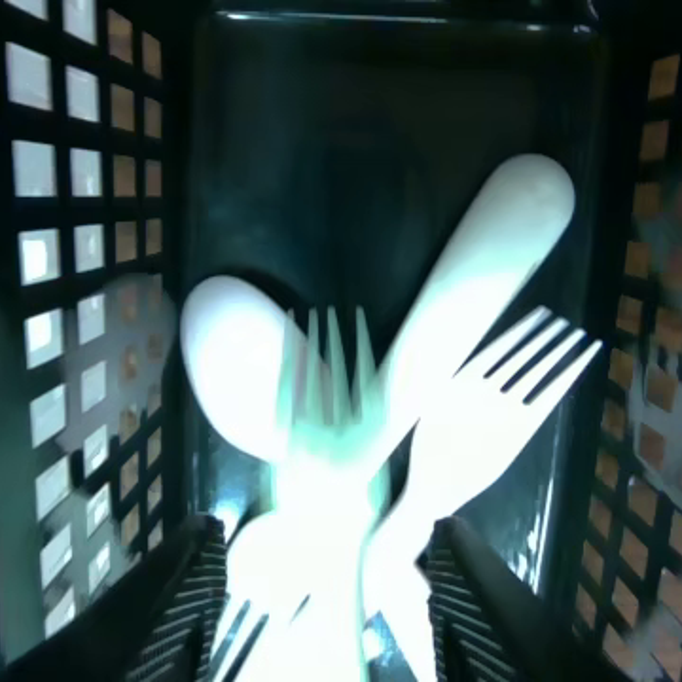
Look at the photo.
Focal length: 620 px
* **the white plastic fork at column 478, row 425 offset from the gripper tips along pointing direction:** 5.9 centimeters
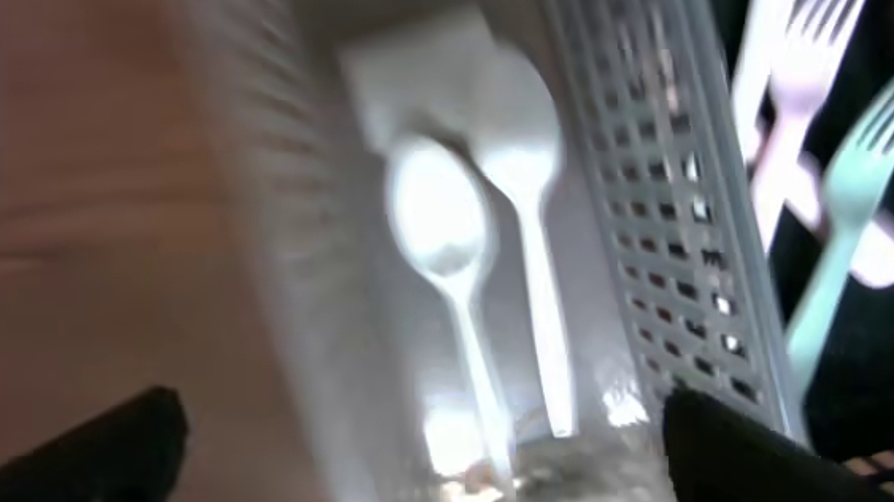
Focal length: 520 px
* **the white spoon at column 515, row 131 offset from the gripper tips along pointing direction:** 14.6 centimeters
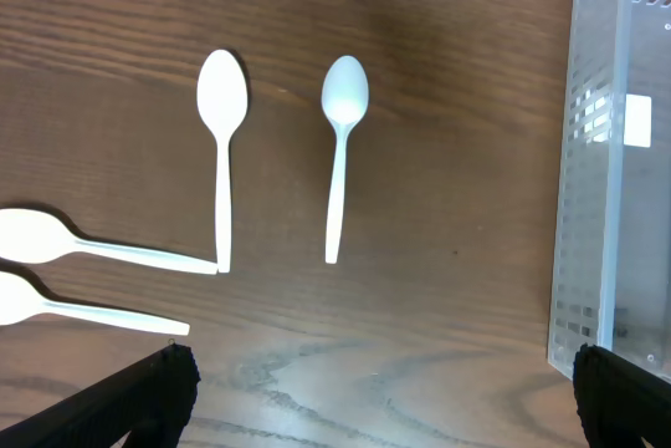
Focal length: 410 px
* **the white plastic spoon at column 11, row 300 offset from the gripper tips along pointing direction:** 16.4 centimeters
